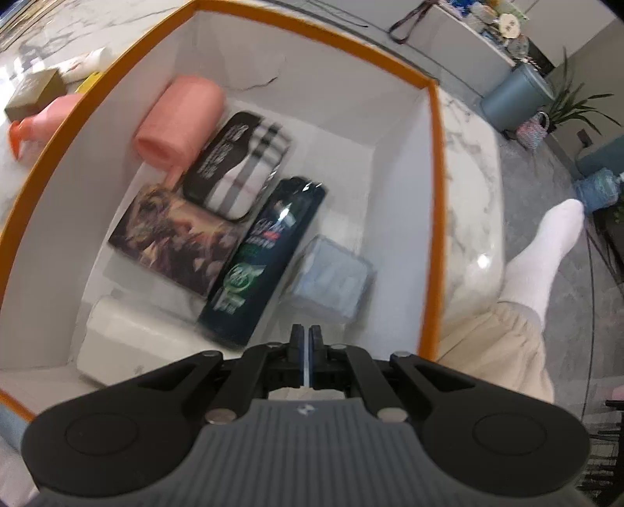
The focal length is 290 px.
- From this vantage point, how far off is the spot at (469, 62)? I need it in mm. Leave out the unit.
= 1116
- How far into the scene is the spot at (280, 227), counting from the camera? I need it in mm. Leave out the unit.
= 209
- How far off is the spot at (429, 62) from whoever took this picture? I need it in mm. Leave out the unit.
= 1187
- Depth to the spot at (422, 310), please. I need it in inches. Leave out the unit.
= 5.7
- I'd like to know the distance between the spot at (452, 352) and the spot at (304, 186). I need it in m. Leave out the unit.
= 0.190
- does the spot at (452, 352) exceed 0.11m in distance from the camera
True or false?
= True.
